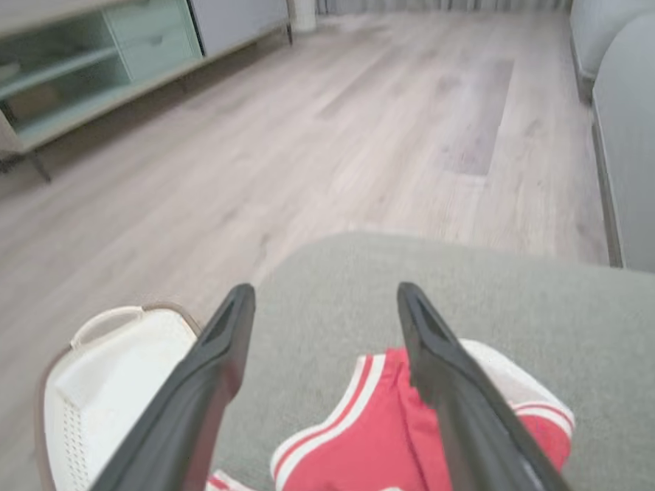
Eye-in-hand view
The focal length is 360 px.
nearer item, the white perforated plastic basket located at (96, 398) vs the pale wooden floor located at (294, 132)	The white perforated plastic basket
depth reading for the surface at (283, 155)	4.3 ft
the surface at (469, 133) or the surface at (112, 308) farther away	The surface at (469, 133)
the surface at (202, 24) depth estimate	5.9 ft
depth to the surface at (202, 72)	7.4 ft
